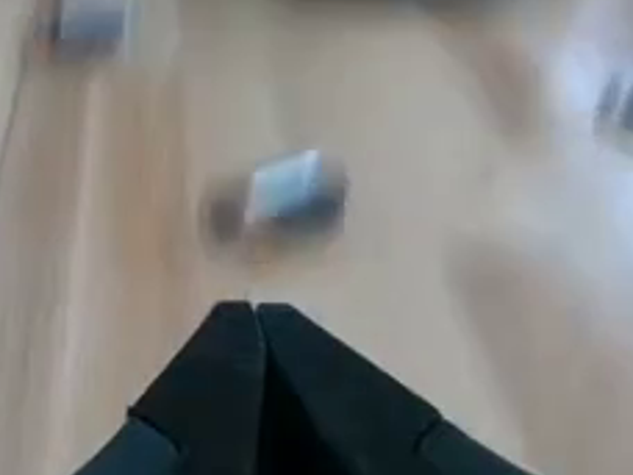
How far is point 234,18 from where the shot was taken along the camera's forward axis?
493 mm

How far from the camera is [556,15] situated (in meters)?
0.528

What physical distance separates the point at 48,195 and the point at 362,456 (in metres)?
0.295

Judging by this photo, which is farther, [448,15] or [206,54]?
[448,15]

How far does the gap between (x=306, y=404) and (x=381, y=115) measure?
0.345 metres

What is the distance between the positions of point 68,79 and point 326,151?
133mm

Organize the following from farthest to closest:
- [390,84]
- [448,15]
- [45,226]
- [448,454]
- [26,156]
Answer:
1. [448,15]
2. [390,84]
3. [26,156]
4. [45,226]
5. [448,454]

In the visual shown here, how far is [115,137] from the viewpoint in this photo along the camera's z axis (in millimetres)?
382

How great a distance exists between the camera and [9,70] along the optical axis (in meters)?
0.421

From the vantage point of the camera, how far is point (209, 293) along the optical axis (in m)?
0.308

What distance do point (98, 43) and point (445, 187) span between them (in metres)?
0.199

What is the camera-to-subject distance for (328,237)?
0.339 m

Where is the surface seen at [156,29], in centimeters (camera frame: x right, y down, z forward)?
(-8.6, -11.2, 47.2)

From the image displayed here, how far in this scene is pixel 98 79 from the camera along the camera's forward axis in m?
0.423

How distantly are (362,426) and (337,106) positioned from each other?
0.352 meters

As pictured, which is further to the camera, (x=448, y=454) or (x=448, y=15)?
(x=448, y=15)

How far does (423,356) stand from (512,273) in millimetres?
58

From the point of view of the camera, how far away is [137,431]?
0.072m

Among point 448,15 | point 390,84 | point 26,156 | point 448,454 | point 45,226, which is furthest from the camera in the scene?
point 448,15

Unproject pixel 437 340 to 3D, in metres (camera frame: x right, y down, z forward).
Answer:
(0.037, 0.033, 0.302)

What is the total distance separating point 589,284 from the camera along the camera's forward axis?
333 mm

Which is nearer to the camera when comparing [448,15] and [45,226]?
[45,226]

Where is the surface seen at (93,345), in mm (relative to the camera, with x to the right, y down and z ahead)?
(-72, 35, 282)
